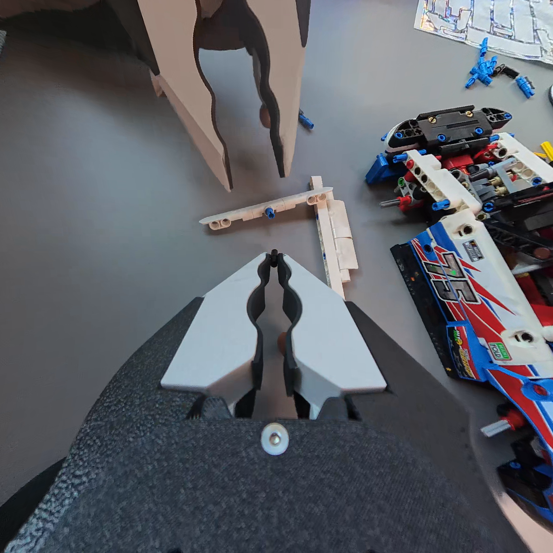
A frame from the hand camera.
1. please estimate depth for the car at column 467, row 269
Roughly 13.8 centimetres from the viewpoint.
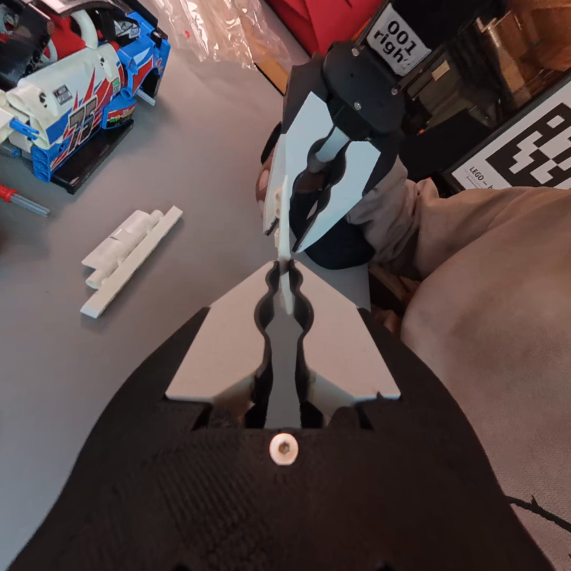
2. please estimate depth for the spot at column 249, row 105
Roughly 38.3 centimetres from the viewpoint.
